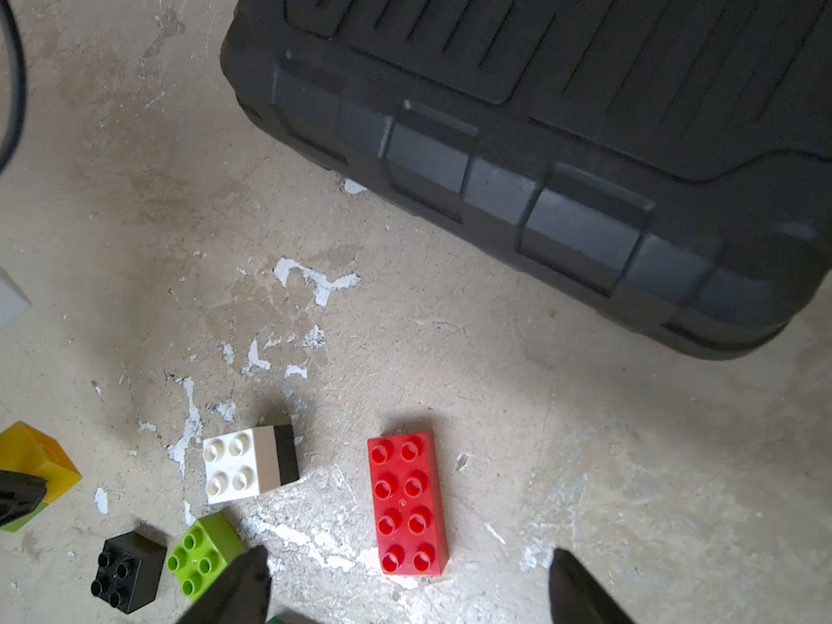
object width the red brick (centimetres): 3.5
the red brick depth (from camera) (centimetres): 20.7
